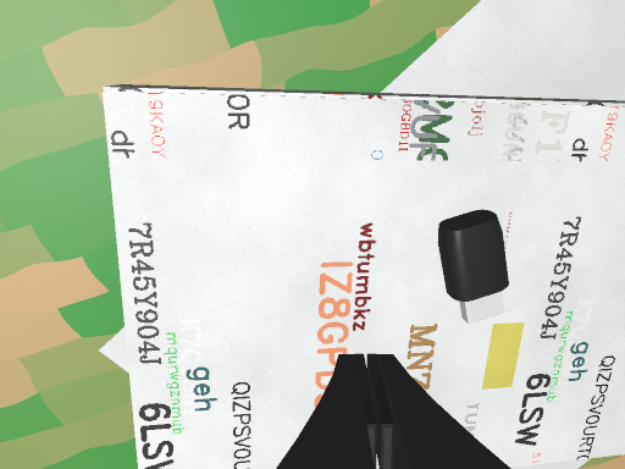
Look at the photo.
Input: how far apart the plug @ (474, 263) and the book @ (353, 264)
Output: 38 millimeters
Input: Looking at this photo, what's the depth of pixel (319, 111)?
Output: 142 millimeters
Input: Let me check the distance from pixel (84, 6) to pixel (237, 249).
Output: 87 millimeters
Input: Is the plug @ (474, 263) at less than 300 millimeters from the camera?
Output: yes
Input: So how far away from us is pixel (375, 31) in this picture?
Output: 164 millimeters
